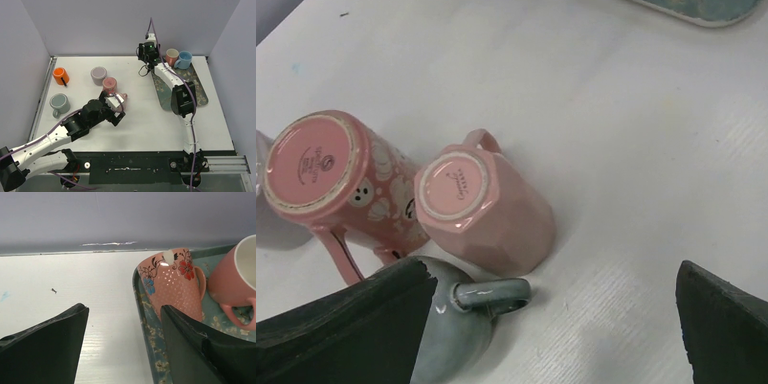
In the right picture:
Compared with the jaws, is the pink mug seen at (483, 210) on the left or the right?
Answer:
Left
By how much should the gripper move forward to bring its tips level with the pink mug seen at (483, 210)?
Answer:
8.3 cm
